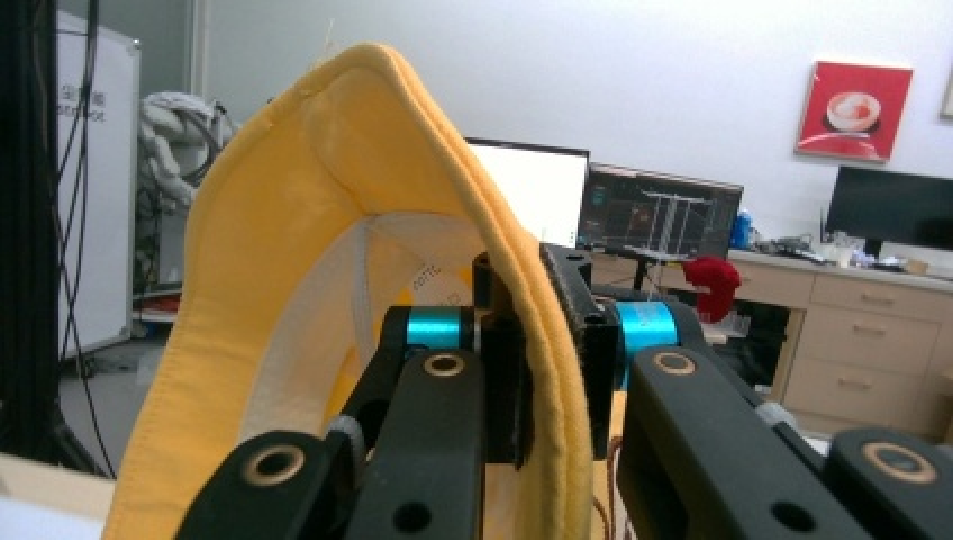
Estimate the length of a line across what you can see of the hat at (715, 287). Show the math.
Actual span ≈ 18.6 cm
Edges: (705, 257), (725, 315)
Apparent span = √((725 - 705)² + (315 - 257)²) = 61 px
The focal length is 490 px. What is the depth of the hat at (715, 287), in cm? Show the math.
Depth = focal length · actual span / apparent span = 490 · 18.6 / 61 = 149.4 cm
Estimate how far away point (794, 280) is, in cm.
243.5
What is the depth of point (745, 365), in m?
2.55
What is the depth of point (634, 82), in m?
2.89
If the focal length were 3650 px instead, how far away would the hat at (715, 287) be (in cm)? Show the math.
Depth = focal length · actual span / apparent span = 3650 · 18.6 / 61 = 1113.0 cm
